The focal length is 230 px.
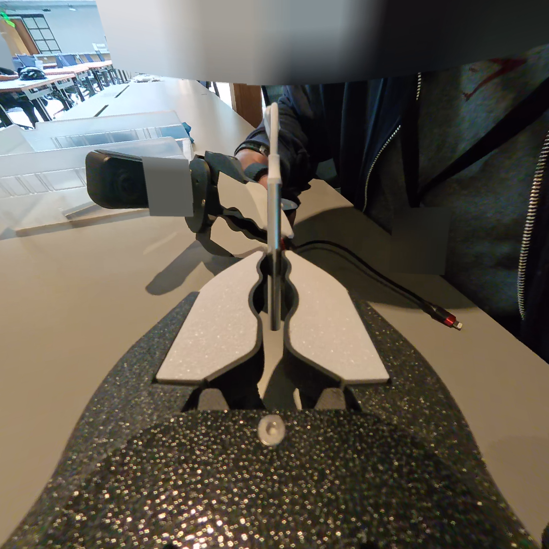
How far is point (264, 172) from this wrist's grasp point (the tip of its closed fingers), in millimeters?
96

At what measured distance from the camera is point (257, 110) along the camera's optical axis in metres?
1.54

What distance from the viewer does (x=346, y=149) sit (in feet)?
1.08

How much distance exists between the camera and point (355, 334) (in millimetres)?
75

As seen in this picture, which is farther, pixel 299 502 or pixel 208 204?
pixel 208 204

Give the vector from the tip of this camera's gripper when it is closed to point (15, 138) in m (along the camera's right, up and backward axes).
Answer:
(-0.449, 0.224, -0.257)

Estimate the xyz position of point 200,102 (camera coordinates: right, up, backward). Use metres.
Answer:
(-0.375, 0.873, -1.169)

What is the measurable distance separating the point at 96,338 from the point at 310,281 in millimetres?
220

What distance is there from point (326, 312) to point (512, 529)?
2.28 inches

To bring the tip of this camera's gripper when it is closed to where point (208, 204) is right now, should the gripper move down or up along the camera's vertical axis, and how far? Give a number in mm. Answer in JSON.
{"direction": "up", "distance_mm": 56}

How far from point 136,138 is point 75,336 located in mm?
437

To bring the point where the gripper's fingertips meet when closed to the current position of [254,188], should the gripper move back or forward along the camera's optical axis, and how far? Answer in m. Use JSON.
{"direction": "forward", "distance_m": 0.035}

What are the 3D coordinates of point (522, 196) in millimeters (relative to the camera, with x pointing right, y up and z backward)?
(186, 58, -172)

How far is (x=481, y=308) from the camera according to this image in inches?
8.88

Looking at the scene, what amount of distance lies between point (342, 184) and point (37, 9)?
282.07 inches

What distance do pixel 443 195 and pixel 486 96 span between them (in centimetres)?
7.8

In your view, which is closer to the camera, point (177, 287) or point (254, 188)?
point (254, 188)

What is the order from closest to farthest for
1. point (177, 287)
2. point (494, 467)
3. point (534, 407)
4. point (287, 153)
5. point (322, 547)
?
point (322, 547) < point (494, 467) < point (534, 407) < point (177, 287) < point (287, 153)

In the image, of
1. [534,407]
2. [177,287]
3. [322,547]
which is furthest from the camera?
[177,287]

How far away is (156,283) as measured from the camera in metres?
0.26

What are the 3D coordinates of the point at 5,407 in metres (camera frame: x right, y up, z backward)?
(-0.201, -0.100, -0.172)

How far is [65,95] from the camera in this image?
3.91m

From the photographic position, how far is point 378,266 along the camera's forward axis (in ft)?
0.88

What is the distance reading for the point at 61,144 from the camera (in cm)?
44.3

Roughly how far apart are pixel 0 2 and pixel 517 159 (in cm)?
746.7

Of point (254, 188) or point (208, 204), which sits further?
point (208, 204)

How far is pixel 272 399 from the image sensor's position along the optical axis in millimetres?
170
